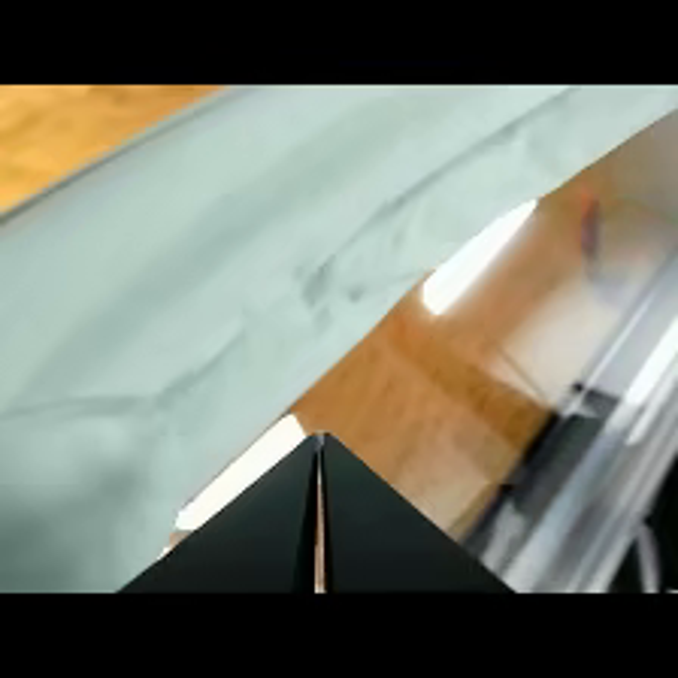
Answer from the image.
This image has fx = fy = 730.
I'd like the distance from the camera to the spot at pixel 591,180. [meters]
0.485

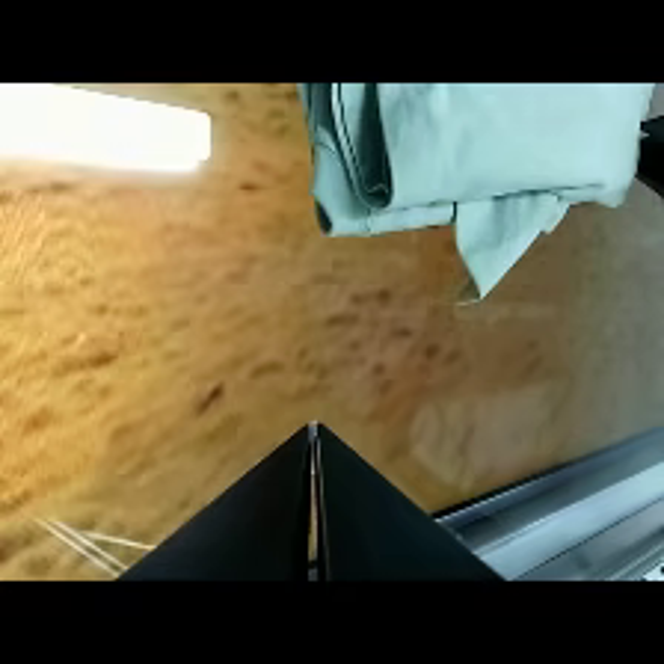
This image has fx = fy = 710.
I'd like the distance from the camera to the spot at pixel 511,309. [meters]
0.541

